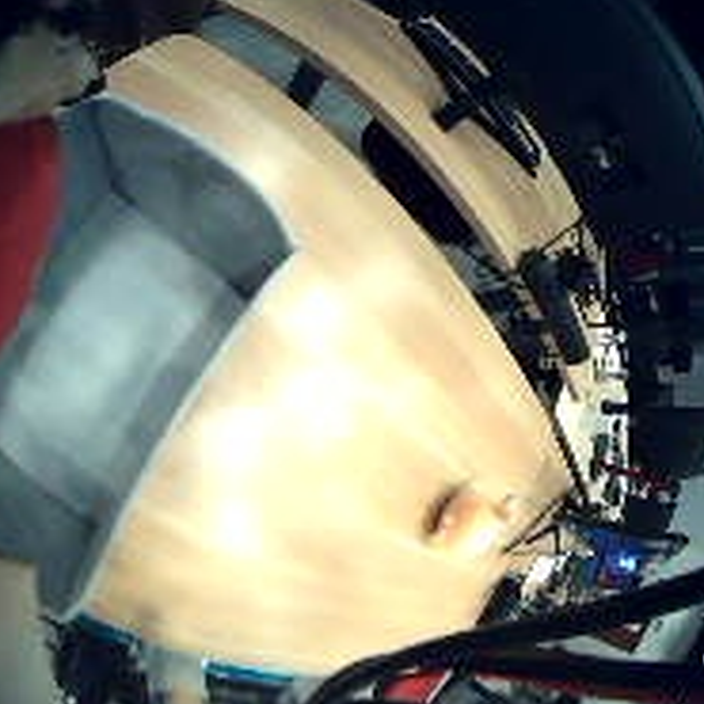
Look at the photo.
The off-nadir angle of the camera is 29 deg.
